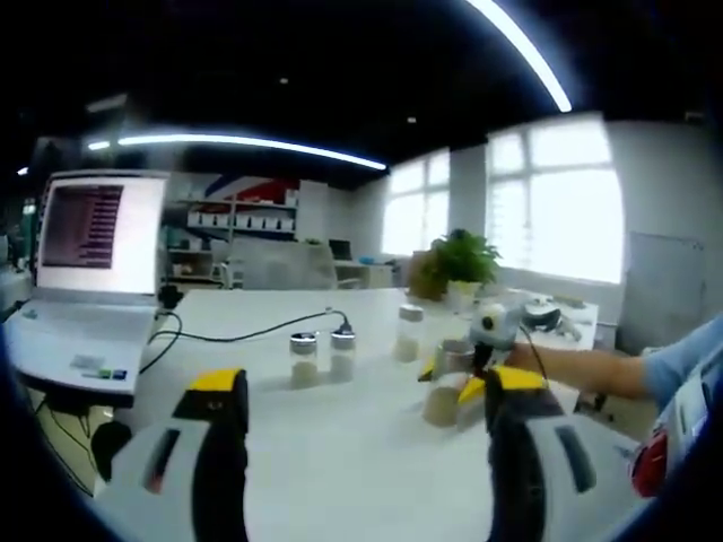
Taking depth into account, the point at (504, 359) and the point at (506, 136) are 302 centimeters apart.
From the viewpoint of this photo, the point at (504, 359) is 30 centimeters away.
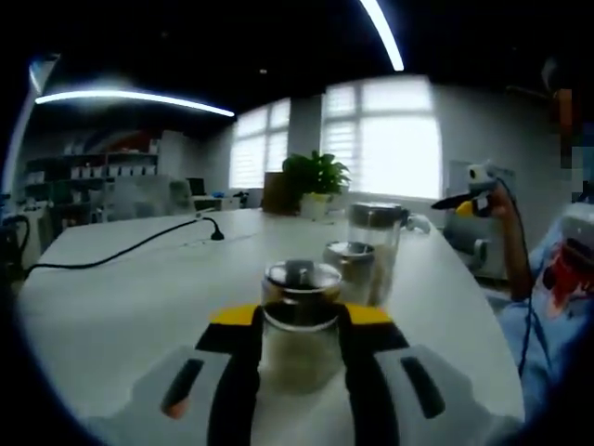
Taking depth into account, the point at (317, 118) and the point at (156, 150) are 392 centimeters apart.
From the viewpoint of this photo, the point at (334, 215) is 122 centimeters away.
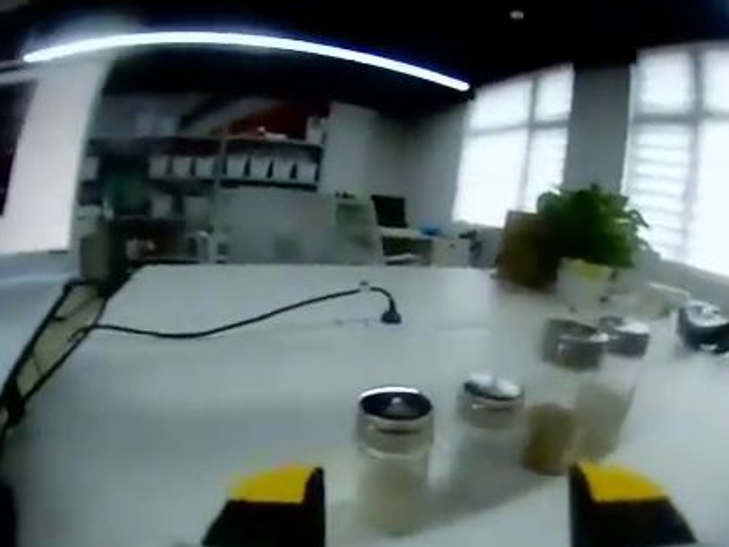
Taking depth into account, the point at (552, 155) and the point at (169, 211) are 468 centimeters apart.
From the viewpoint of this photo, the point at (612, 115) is 230 centimeters away.
